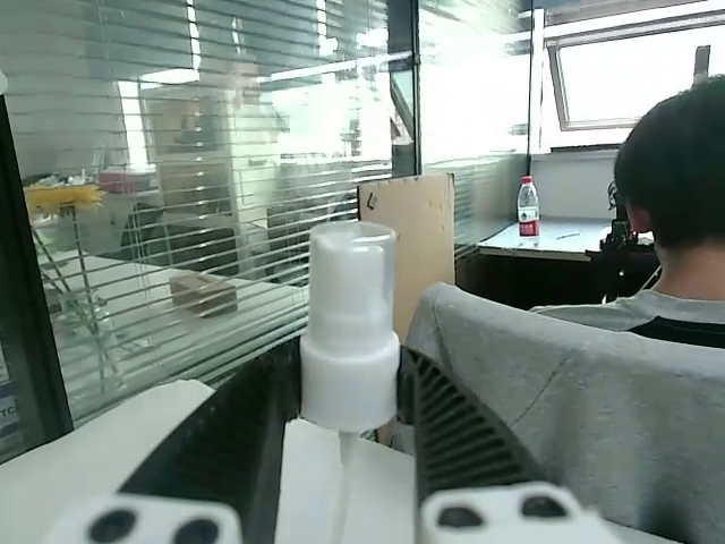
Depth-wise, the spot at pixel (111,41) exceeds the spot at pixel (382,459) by 0.091 m.
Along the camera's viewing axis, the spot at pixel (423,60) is 1.283 m out.
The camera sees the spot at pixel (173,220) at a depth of 0.809 m.
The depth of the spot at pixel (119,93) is 0.701 m.
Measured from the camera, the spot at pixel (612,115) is 1.843 m away.
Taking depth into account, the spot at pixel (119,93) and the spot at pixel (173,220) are 0.198 m apart.
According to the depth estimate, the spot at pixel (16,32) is 0.584 m from the camera.
